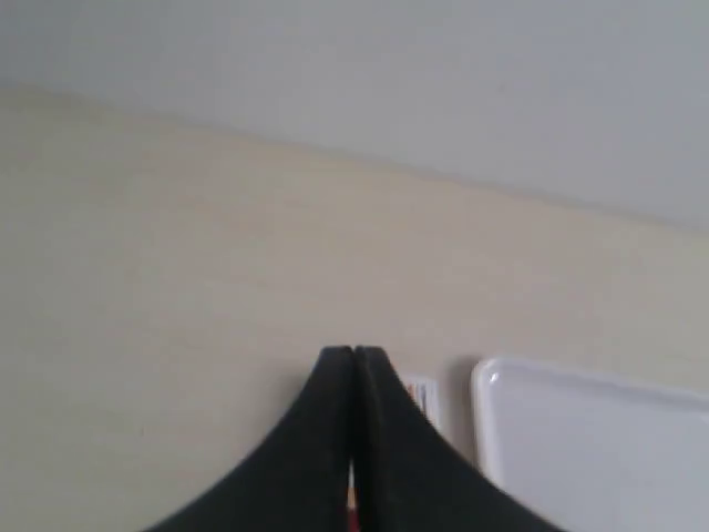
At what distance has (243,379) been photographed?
392mm

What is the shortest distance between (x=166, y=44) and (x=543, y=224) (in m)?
0.449

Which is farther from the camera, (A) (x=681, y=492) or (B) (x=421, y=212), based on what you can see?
(B) (x=421, y=212)

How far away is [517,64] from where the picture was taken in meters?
0.545

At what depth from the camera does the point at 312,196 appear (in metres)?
0.572

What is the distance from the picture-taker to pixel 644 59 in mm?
533

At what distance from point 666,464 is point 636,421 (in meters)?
0.036

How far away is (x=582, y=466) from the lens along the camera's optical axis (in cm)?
39.7

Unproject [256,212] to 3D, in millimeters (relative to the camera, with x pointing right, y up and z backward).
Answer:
(-94, 29, -535)

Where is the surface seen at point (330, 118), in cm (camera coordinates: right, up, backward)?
(-2.4, 13.7, -60.5)

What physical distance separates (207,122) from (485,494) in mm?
606

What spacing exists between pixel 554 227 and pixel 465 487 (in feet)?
1.961

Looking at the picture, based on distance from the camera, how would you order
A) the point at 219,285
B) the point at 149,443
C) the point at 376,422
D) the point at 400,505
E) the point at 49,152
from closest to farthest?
the point at 400,505
the point at 376,422
the point at 149,443
the point at 219,285
the point at 49,152

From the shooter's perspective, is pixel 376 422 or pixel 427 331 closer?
pixel 376 422

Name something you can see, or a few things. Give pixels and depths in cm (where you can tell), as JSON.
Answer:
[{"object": "medicine box", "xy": [421, 395]}, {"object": "tray", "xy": [576, 444], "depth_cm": 40.9}]

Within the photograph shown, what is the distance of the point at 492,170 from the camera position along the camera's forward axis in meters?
0.642

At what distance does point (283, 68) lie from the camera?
1.854 feet

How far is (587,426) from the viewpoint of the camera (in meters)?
0.424
